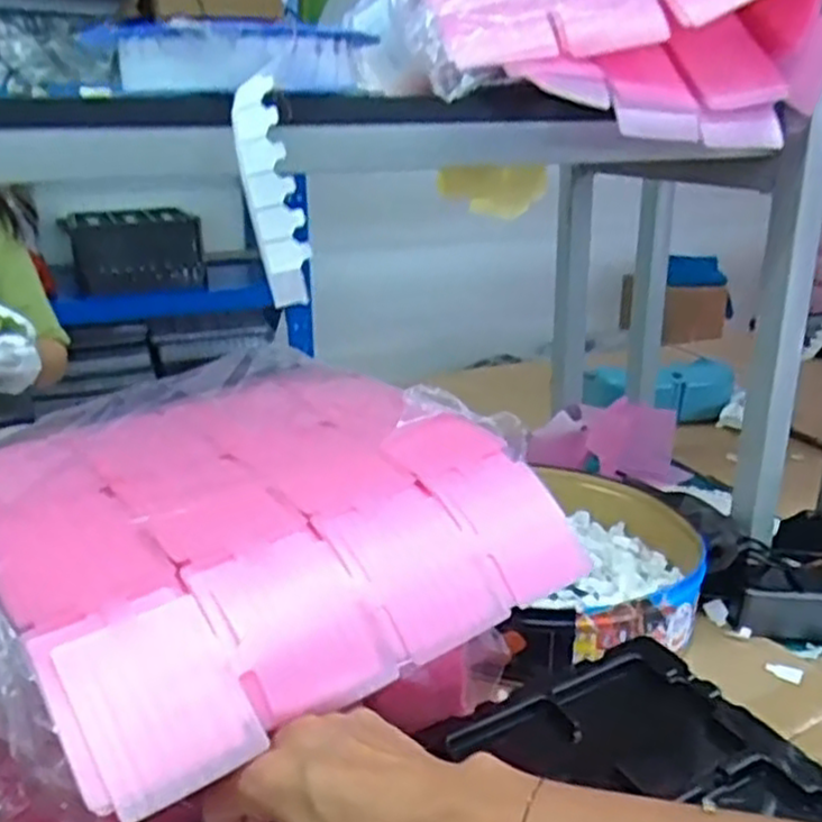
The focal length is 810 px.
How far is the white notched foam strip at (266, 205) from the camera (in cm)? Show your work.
Endpoints: (245, 81), (297, 304)
Actual size ≈ 14.1 cm
Apparent size = √((297 − 245)² + (304 − 81)²) = 229 px
Depth = focal length × actual size ÷ apparent size = 810 × 14.1 ÷ 229 = 49.9 cm
